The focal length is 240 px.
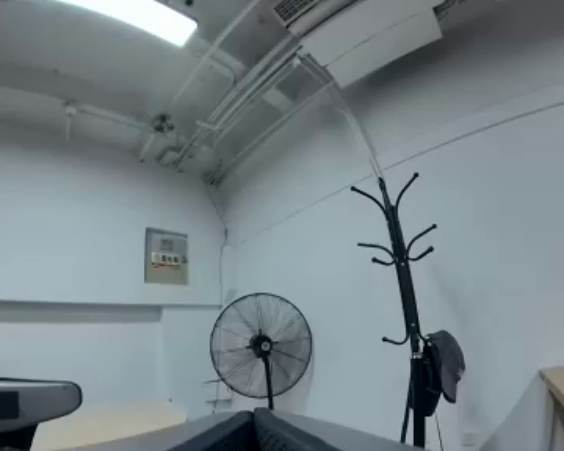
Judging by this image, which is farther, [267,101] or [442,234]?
[267,101]

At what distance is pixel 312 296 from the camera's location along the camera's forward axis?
1941 mm

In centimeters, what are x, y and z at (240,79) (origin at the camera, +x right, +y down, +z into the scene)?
(-36.1, -143.7, 224.2)

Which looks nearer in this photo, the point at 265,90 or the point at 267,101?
the point at 265,90

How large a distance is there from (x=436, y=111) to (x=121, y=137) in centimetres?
299.2

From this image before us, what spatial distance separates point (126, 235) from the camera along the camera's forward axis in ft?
6.85

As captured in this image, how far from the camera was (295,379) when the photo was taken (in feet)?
5.11

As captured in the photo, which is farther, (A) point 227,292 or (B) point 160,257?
(A) point 227,292

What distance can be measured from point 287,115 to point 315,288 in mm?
1812

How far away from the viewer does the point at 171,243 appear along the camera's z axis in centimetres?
243.4

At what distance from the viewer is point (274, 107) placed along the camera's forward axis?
2.76 m

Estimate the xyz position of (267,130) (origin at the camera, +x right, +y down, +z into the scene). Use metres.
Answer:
(-0.150, -1.067, 2.711)

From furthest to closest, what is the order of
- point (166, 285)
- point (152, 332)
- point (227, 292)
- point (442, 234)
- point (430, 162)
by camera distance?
point (227, 292)
point (166, 285)
point (152, 332)
point (430, 162)
point (442, 234)

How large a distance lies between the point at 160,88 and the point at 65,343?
2.54m

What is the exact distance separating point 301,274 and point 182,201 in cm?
171.5

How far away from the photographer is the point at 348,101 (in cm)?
224.7

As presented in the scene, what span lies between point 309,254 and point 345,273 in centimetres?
38.8

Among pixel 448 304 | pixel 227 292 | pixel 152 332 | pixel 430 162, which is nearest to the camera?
pixel 448 304

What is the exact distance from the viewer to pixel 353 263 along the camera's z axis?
5.888 feet

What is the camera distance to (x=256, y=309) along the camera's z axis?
1.76 meters

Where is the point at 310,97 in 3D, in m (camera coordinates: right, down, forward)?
(0.302, -1.286, 2.397)

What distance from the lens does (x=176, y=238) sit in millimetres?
2501

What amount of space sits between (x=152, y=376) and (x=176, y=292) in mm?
893
